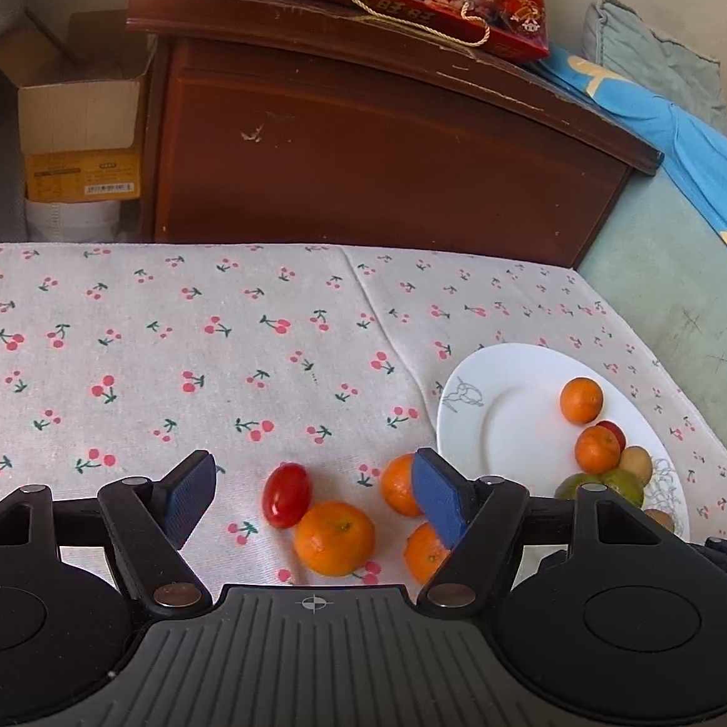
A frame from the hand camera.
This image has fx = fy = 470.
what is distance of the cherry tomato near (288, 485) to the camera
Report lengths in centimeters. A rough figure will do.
approximately 19 centimeters
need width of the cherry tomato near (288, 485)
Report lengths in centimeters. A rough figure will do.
approximately 2 centimeters
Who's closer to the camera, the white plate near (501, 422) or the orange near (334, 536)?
the orange
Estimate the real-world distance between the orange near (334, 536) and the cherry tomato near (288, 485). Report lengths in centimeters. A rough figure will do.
approximately 3 centimeters
